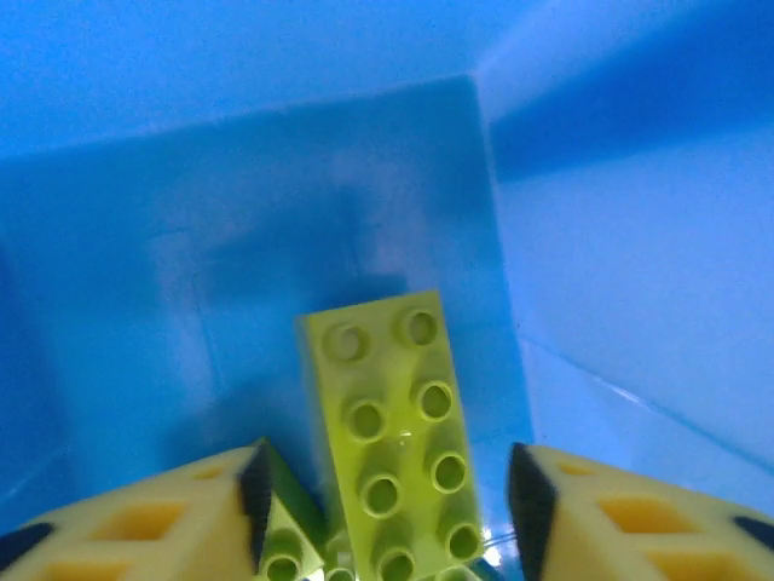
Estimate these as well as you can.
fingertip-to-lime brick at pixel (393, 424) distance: 1.4 cm.
